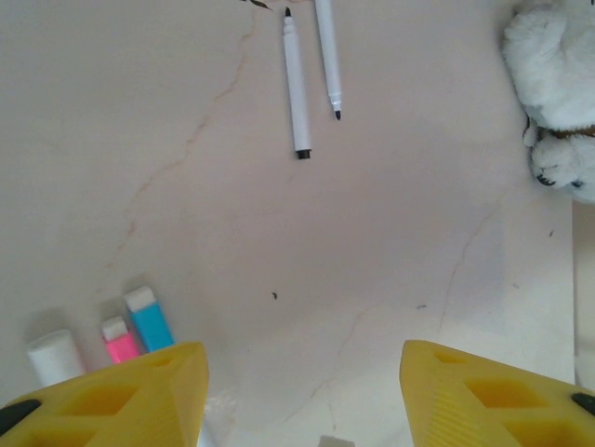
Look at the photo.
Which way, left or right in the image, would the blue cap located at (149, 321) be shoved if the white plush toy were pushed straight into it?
left
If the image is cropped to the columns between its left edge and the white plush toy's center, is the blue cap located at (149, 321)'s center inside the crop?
yes
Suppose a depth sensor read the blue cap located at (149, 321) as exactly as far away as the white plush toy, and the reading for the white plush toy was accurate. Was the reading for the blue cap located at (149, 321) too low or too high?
too high
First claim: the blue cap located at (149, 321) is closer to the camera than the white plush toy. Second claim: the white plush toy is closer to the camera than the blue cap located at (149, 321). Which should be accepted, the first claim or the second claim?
the first claim
